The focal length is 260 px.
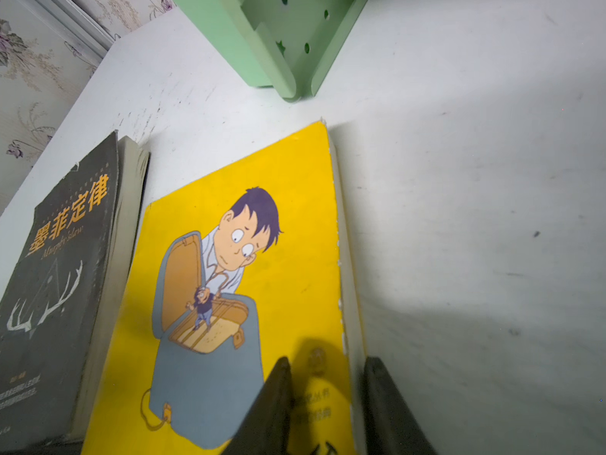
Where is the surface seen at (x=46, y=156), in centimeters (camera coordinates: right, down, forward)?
(-38.4, -10.0, 42.4)

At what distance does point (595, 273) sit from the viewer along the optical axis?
72 mm

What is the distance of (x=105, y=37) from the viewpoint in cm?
53.4

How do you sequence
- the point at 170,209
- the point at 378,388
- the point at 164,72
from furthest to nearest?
the point at 164,72 → the point at 170,209 → the point at 378,388

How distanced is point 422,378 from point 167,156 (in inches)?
9.76

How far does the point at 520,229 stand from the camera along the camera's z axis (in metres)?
0.087

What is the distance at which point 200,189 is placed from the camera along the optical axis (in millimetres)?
170

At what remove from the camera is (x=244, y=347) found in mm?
108

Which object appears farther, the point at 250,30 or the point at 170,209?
the point at 170,209

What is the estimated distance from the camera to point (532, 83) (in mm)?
103

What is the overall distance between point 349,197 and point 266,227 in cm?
4.4

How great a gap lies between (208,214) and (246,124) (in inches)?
3.16

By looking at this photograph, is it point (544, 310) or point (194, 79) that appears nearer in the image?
point (544, 310)

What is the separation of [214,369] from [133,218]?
0.492 ft

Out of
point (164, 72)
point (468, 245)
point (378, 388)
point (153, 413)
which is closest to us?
point (378, 388)

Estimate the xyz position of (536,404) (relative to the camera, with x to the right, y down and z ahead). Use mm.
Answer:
(68, 49, 69)

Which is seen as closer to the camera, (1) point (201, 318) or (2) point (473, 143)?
(2) point (473, 143)

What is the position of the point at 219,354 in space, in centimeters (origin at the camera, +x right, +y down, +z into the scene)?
(-3.5, 5.1, 11.3)

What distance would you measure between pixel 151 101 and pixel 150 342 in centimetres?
27.6

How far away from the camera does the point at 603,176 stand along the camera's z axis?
3.13 inches

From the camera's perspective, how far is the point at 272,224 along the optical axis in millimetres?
126

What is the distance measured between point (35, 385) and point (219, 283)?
14.3 cm

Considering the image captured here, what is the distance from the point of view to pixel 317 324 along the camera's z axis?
9.4 cm
